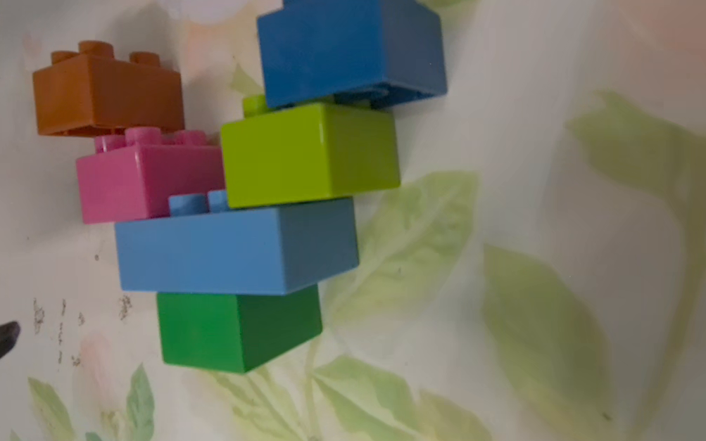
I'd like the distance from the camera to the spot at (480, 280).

Maybe 12.3 cm.

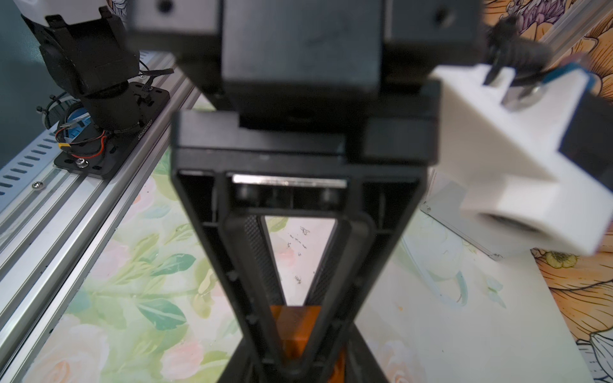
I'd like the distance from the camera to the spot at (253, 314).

Maybe 6.7 cm.

